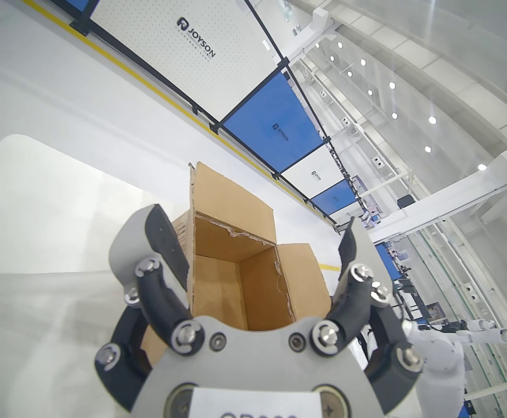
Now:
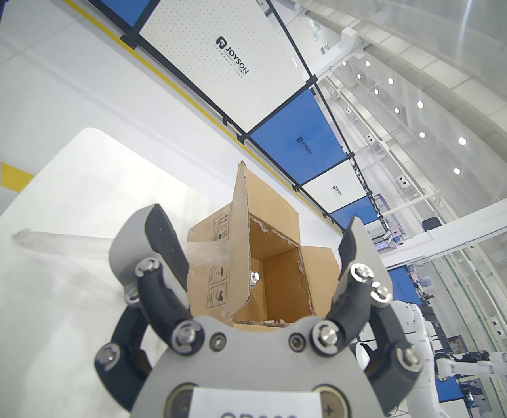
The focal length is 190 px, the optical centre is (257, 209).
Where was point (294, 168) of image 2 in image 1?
[272, 156]
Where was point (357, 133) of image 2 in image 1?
[333, 116]
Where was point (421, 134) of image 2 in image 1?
[394, 115]
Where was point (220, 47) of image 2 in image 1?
[181, 29]
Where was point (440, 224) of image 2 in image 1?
[414, 201]
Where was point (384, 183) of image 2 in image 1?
[361, 165]
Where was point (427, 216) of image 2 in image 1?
[401, 194]
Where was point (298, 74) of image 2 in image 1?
[270, 57]
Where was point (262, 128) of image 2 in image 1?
[235, 115]
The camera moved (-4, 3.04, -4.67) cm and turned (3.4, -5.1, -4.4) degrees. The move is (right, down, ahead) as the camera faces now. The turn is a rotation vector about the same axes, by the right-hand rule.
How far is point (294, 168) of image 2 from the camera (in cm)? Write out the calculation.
Same point in image 1: (272, 156)
Lens distortion: small
Corrected for the turn = (272, 156) rotated by (-3.4, 5.1, 4.4) degrees = (292, 169)
Parallax in x = 292 - 294 = -2 px, too small to triangulate
Estimated depth ~ 316.4 cm
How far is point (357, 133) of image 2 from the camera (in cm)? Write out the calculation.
Same point in image 1: (333, 116)
Lens distortion: small
Corrected for the turn = (333, 116) rotated by (-3.4, 5.1, 4.4) degrees = (358, 133)
Parallax in x = 358 - 357 = 1 px, too small to triangulate
Estimated depth ~ 575.8 cm
